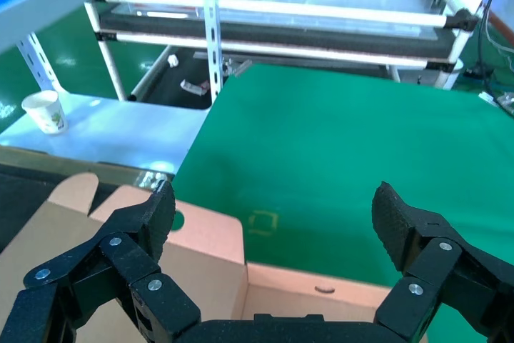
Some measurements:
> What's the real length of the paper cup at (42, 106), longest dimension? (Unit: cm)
9.6 cm
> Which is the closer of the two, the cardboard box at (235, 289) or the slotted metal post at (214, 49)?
the cardboard box
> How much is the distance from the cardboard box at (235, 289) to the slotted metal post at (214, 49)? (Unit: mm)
499 mm
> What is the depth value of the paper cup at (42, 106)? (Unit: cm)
67.5 cm
